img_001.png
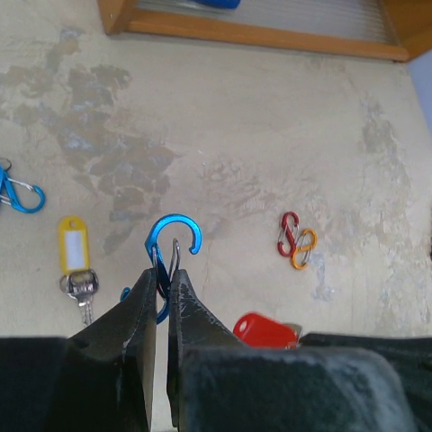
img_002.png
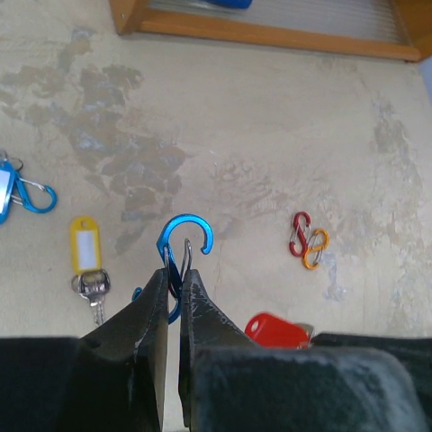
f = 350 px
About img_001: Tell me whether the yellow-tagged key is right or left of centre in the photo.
Left
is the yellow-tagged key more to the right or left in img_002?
Left
